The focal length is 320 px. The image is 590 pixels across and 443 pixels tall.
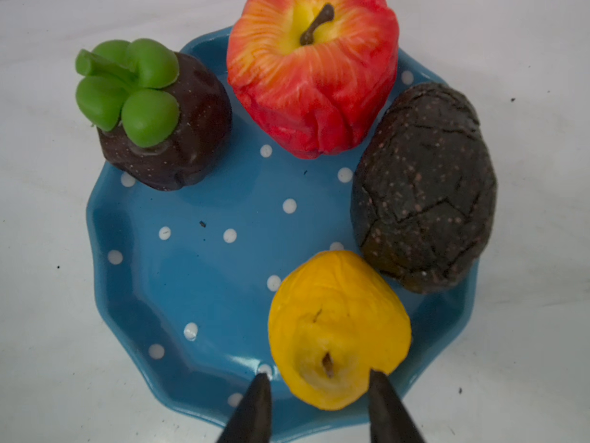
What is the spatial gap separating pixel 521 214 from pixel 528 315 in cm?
4.6

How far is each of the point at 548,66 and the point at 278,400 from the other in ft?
0.71

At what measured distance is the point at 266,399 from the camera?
0.09 metres

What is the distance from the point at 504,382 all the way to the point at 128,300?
18.7 cm

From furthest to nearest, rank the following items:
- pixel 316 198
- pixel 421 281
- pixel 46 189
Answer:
1. pixel 46 189
2. pixel 316 198
3. pixel 421 281

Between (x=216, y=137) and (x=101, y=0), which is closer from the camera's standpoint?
(x=216, y=137)

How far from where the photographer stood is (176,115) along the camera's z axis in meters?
0.13

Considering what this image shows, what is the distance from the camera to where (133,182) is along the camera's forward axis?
18.6 cm

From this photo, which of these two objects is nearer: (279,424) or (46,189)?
(279,424)

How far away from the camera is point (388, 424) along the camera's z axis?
7.2 centimetres

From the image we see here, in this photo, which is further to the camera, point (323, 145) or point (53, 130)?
point (53, 130)

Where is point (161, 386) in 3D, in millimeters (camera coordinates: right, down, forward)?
(-60, 70, 155)

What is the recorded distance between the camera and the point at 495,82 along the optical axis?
0.556ft

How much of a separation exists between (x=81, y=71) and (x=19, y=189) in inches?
5.46

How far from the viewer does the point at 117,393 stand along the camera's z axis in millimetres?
183

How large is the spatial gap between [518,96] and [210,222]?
0.589 feet

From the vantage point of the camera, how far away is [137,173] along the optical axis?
0.504ft

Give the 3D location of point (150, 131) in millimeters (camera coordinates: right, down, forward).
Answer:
(-56, -33, 131)

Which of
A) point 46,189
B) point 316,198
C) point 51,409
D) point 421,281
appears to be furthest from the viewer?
point 46,189

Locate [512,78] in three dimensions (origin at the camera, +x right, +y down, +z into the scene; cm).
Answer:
(12.1, -7.4, 16.8)

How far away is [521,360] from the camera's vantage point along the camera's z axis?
0.15 metres

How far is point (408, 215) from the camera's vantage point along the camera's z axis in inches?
4.24

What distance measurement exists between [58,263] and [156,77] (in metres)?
0.14
